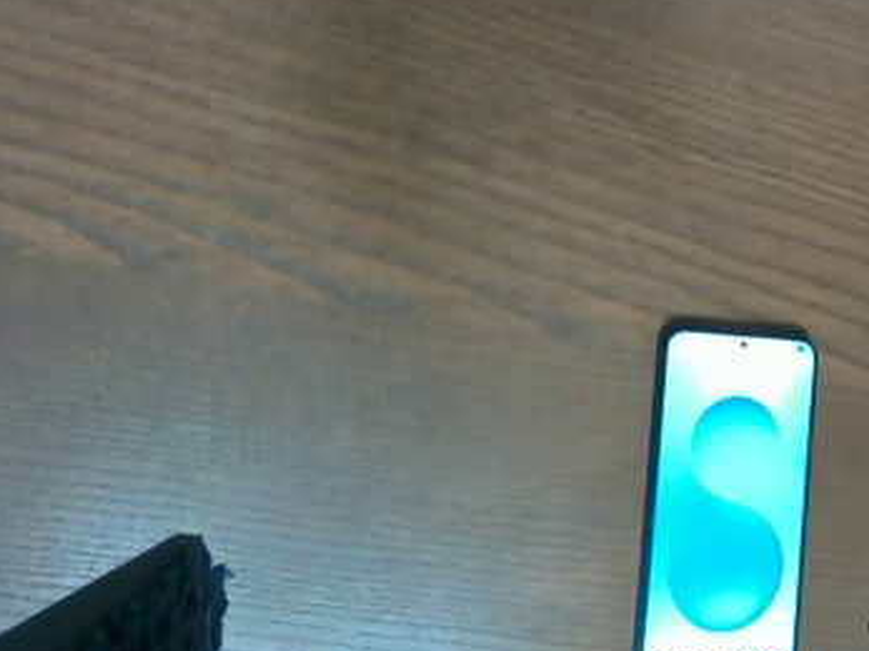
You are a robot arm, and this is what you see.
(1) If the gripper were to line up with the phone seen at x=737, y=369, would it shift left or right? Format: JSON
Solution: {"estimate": "right"}
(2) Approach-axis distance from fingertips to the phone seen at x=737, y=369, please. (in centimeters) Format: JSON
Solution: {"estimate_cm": 23.4}
